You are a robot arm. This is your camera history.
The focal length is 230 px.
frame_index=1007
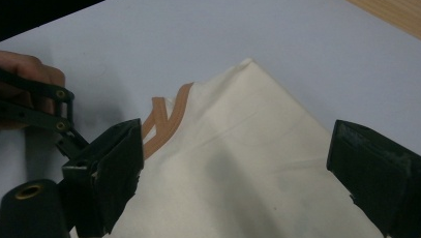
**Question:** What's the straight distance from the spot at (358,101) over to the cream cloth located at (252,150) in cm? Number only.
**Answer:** 10.6

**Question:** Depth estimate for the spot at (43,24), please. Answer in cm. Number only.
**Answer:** 37.3

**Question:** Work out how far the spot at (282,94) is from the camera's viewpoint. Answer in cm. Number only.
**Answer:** 21.3

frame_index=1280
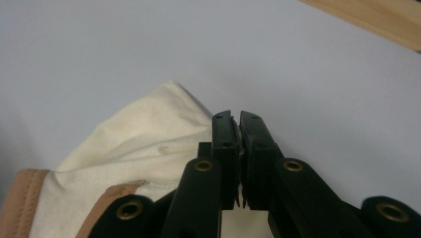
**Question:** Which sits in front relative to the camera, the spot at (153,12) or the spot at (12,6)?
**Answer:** spot at (153,12)

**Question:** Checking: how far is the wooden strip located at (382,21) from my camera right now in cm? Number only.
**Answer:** 22.4

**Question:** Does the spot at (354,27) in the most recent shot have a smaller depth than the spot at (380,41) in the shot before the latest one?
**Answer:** yes

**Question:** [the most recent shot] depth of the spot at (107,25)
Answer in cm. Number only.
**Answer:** 23.4

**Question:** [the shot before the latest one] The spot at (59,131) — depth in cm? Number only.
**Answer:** 16.4

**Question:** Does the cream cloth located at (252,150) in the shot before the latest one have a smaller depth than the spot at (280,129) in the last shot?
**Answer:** no

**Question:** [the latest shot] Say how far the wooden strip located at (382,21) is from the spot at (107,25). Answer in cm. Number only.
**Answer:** 28.2

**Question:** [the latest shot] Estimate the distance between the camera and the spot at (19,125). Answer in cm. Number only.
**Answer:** 17.7

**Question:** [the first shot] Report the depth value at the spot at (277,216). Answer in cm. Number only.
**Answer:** 15.8

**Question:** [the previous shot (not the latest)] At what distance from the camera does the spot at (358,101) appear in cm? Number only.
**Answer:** 19.7

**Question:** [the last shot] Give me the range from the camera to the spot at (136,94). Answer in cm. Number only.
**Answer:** 18.1

